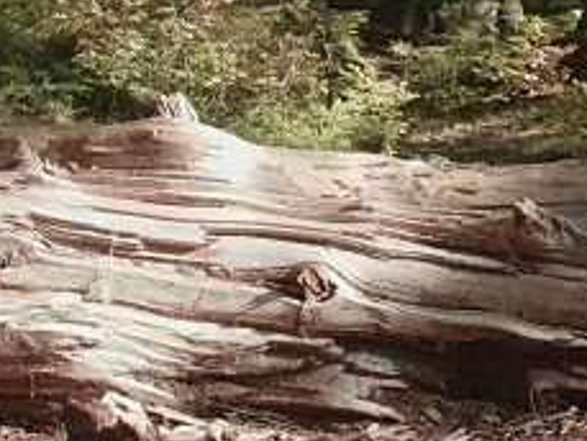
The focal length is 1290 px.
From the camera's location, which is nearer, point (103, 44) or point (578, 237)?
point (578, 237)

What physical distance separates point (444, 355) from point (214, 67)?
451 cm

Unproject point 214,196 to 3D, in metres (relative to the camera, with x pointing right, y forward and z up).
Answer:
(-0.34, 5.57, 0.11)

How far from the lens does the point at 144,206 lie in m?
5.55

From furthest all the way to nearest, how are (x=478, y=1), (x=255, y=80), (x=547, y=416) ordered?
1. (x=478, y=1)
2. (x=255, y=80)
3. (x=547, y=416)

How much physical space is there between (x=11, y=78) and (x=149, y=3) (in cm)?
134

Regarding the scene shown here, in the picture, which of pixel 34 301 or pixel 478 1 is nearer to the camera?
pixel 34 301

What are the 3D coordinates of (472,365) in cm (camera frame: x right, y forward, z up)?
(74, 532, -60)

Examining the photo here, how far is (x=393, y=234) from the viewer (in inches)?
217

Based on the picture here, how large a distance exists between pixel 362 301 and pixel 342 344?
202mm

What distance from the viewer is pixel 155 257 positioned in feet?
17.8

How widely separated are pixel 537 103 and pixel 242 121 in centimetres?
399

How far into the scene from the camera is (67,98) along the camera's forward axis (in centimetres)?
949

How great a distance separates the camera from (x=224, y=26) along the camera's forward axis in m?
9.77

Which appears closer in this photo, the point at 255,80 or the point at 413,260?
the point at 413,260

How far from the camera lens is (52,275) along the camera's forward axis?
17.5 feet

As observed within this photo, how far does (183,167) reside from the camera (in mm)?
5633

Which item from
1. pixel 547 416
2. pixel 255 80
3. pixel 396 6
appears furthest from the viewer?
pixel 396 6

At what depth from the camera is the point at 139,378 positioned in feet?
17.0

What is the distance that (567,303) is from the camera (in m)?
5.18

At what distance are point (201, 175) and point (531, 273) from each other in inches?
58.4

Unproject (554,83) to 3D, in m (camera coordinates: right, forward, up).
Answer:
(2.28, 11.12, 1.20)

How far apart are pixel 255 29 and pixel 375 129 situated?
1.56m
